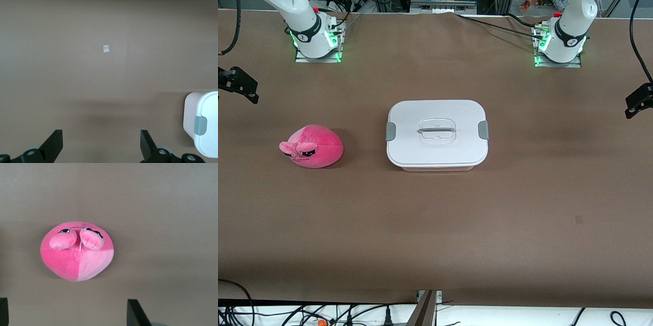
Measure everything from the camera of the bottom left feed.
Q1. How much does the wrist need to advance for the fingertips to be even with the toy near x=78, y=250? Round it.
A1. 29 centimetres from the fingertips.

